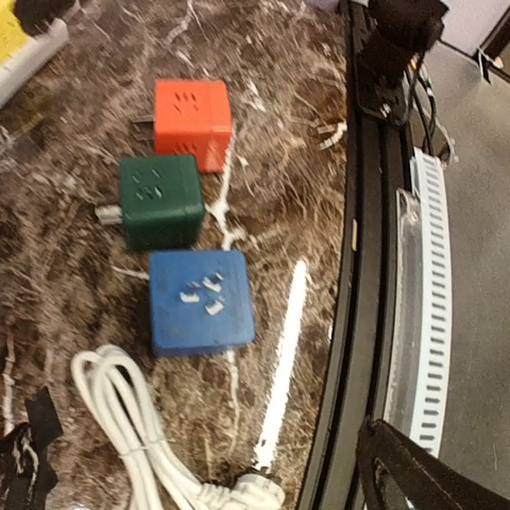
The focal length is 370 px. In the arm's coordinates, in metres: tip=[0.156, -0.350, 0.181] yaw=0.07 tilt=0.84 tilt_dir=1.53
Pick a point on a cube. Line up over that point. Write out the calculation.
Cube: pixel (189, 326)
Going straight down, the gripper lands at: (183, 424)
Error right in the picture: about 0.000 m
Error up in the picture: about 0.058 m
Picture right, in the arm's axes = (cos(yaw), sin(yaw)) = (cos(0.07), sin(0.07)) = (0.998, 0.070)
Picture up, in the arm's axes = (-sin(yaw), cos(yaw)) = (-0.070, 0.998)
Move = error right * picture right + error up * picture up = 0.000 * (0.998, 0.070) + 0.058 * (-0.070, 0.998) = (-0.004, 0.058) m
Target = tip + move = (0.156, -0.350) + (-0.004, 0.058) = (0.152, -0.292) m
Length of the move = sqrt((-0.004)^2 + 0.058^2) = 0.058 m
Lined up before the move (within 0.02 m)? 0.058 >= 0.02, so no
